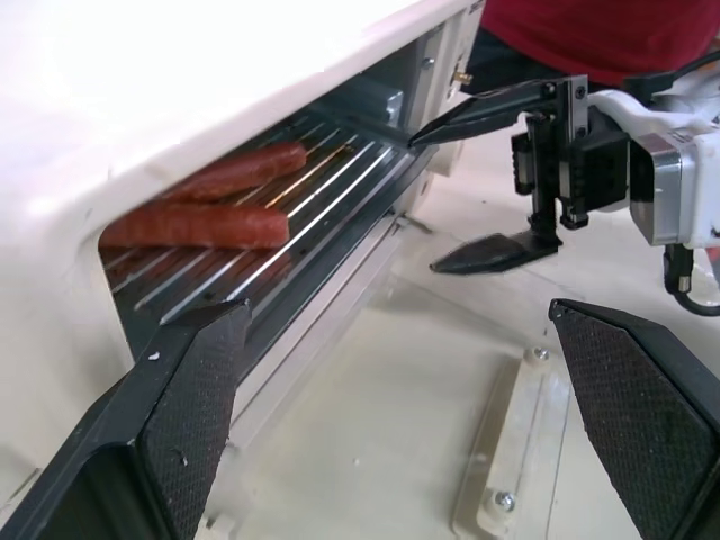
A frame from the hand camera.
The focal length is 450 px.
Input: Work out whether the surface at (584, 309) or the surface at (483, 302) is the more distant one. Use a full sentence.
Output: Of the surface at (584, 309) and the surface at (483, 302), the more distant from the viewpoint is the surface at (483, 302).
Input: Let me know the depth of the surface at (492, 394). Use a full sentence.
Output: Measured from the camera, the surface at (492, 394) is 28.1 centimeters away.
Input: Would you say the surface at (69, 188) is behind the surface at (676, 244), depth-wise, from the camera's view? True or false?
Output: False
